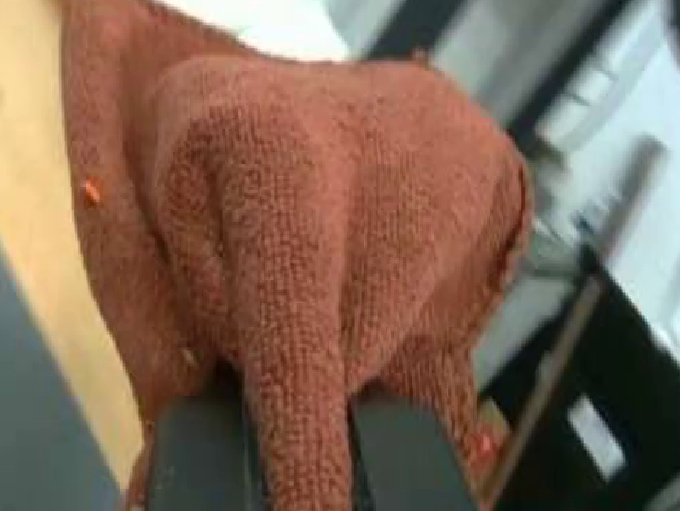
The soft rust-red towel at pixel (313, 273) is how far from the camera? 117 mm.
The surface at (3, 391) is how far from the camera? 306 mm.
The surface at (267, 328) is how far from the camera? 112 mm.
